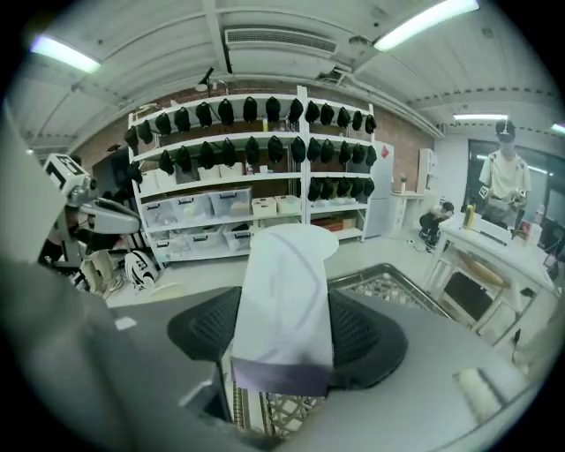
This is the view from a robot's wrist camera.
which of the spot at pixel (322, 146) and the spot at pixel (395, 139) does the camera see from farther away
spot at pixel (395, 139)
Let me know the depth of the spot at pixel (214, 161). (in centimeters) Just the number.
116
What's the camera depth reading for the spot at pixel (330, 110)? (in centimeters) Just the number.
111
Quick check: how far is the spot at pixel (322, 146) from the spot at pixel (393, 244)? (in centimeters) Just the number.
181
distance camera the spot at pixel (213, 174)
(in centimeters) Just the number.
129
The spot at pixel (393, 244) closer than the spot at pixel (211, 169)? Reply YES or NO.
NO
